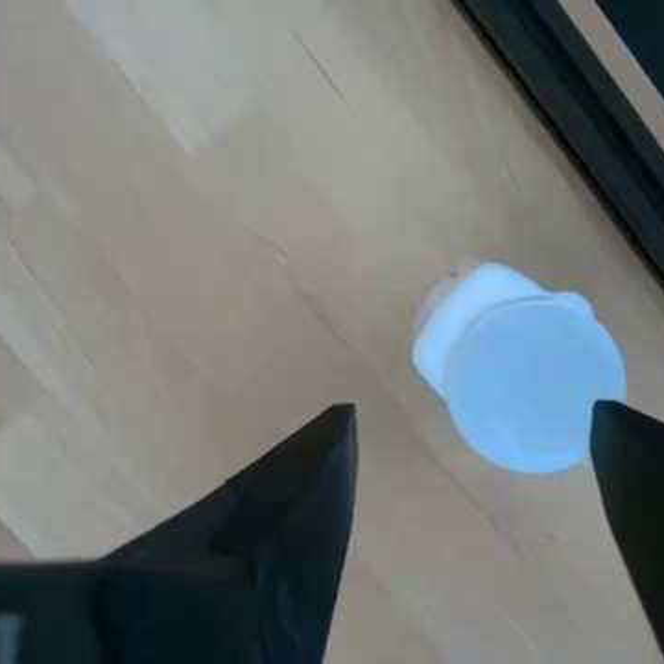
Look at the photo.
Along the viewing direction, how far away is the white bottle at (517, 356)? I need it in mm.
127 millimetres
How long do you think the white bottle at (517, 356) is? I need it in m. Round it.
0.05 metres
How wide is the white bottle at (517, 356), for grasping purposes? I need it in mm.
37 millimetres
